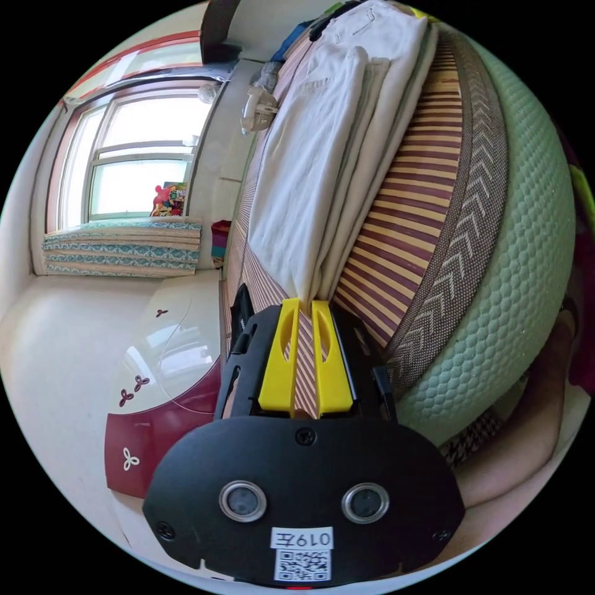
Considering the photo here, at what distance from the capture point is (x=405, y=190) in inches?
5.41

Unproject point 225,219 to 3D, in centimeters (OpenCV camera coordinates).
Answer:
(-102.3, -110.7, 208.1)

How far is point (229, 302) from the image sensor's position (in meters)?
1.491

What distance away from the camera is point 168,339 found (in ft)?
3.657

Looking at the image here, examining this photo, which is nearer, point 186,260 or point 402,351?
point 402,351

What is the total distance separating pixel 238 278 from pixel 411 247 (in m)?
1.093

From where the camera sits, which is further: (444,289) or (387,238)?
(387,238)

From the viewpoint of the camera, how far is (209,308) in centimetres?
155.1

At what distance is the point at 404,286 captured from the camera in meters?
0.148

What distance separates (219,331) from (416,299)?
1.422 metres

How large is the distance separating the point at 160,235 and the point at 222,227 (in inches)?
33.39

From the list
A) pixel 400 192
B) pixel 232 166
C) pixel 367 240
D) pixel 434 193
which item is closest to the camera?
pixel 434 193

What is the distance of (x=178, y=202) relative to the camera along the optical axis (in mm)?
1822

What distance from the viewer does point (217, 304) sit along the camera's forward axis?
1.642 meters

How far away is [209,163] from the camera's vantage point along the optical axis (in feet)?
5.267

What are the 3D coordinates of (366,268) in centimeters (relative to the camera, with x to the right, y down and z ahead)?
(7.4, -3.7, 18.6)

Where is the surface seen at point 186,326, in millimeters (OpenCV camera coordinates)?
(-970, 221, 1279)

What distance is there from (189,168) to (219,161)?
1.615 ft

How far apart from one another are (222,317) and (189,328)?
12.37 inches

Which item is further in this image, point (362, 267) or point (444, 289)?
point (362, 267)

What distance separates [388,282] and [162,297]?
2197mm

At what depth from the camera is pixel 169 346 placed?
106.4 cm

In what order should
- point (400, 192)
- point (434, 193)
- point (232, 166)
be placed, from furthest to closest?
point (232, 166)
point (400, 192)
point (434, 193)
